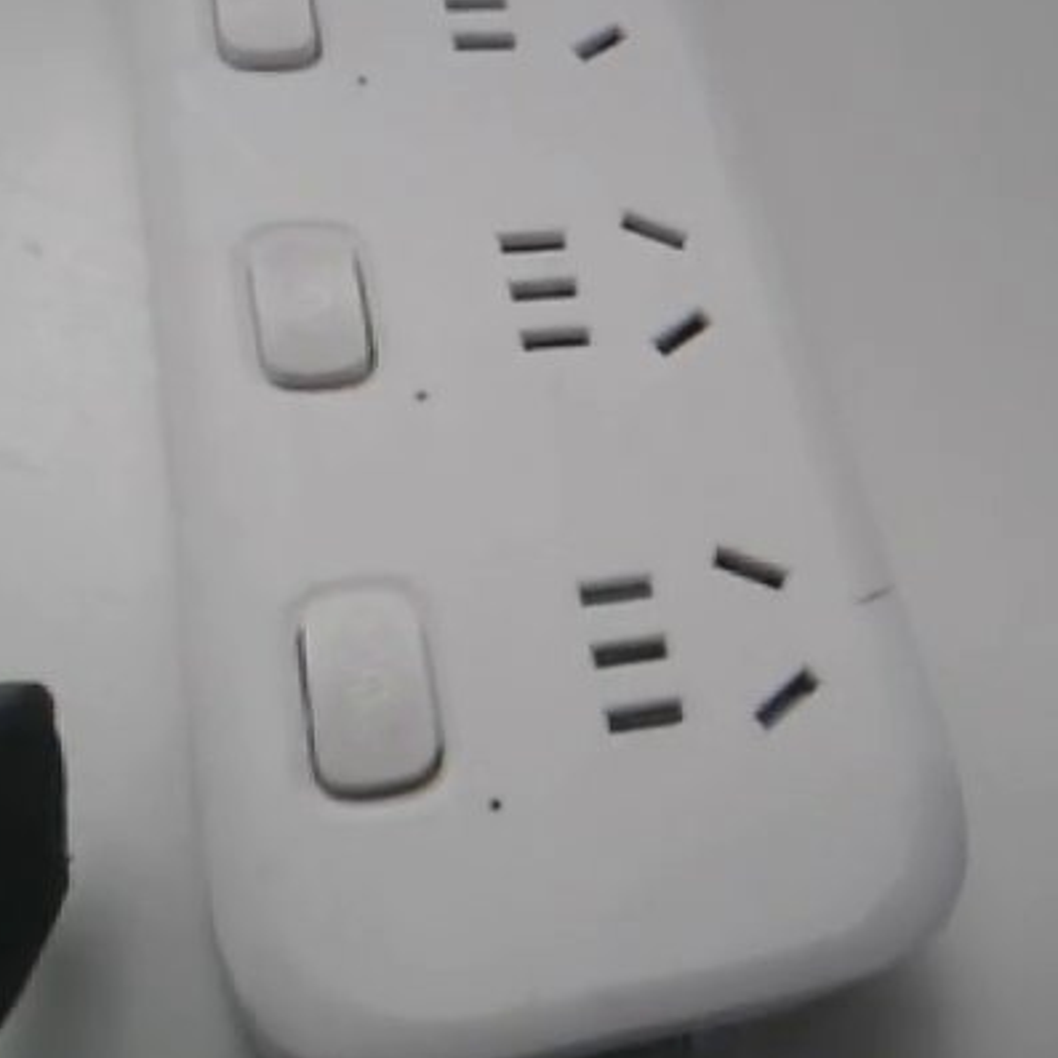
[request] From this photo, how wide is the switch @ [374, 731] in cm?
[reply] 1.1 cm
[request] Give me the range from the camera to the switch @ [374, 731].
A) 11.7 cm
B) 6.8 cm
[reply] A)
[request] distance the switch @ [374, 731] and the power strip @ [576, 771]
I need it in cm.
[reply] 1.9 cm
